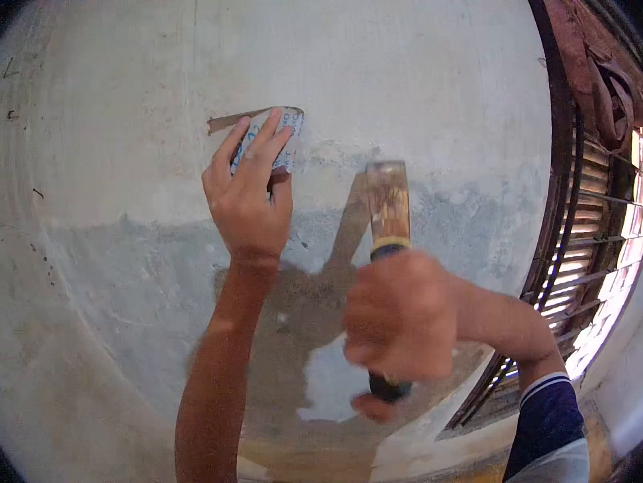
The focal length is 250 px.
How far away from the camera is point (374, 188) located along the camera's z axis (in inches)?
8.12

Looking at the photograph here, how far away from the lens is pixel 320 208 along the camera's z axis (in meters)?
0.26

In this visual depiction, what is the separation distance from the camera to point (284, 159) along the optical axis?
8.55 inches

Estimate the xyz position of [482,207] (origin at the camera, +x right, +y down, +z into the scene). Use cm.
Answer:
(19.3, -4.1, 24.9)

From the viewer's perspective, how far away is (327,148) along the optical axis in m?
0.23

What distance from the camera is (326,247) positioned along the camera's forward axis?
277 mm

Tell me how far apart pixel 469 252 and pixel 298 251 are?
8.45 inches

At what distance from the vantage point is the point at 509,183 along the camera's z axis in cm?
23.3

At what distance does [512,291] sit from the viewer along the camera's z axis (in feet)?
0.98

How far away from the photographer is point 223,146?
20.4 centimetres

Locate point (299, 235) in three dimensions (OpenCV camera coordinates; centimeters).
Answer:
(-2.4, -0.7, 27.3)

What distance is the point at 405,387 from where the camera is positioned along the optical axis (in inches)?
4.91

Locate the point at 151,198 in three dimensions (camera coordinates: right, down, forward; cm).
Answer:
(-21.7, -5.6, 25.8)
